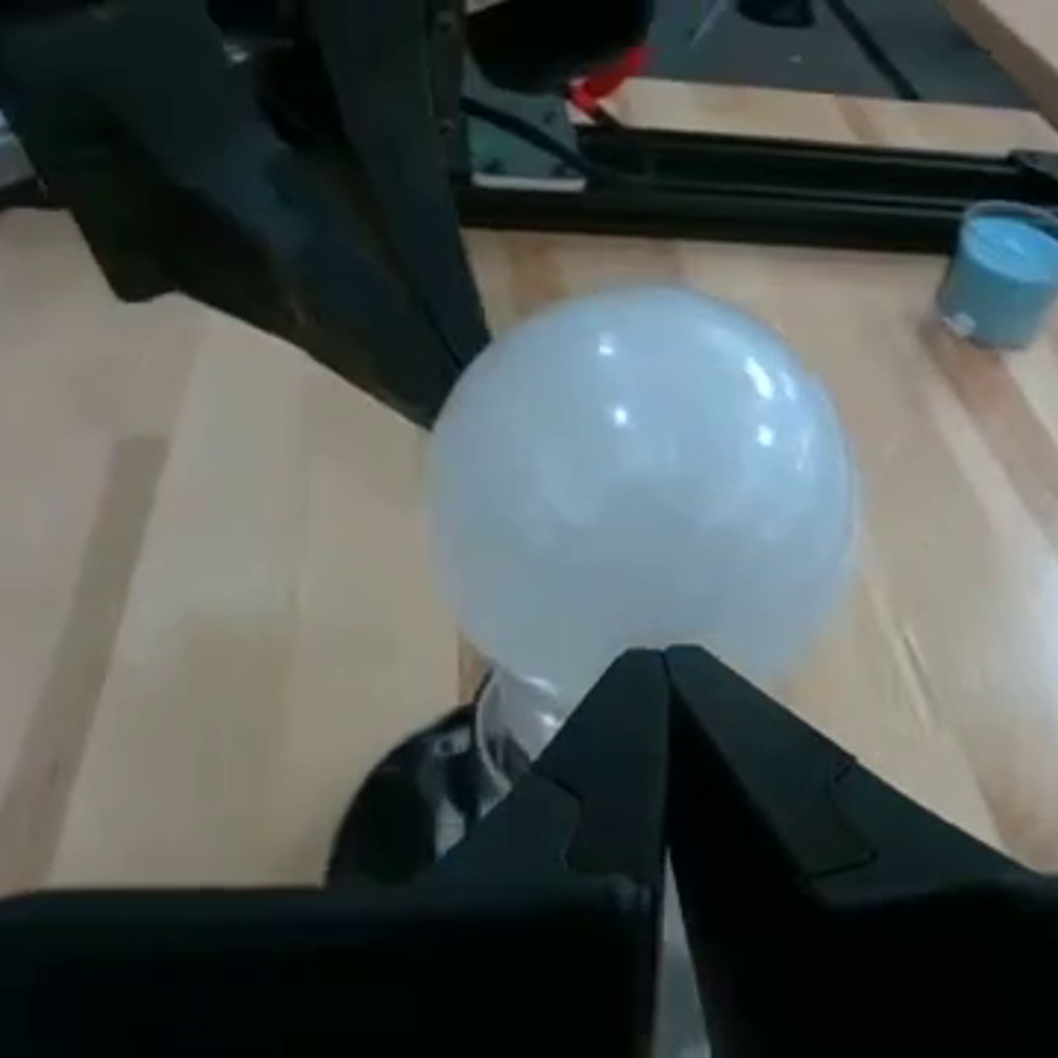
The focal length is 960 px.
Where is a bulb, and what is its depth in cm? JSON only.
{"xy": [642, 468], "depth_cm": 12.2}
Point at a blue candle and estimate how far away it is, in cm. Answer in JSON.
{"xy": [1015, 260], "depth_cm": 39.4}
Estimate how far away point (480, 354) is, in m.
0.14
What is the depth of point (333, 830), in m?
0.23
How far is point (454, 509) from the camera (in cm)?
13.2
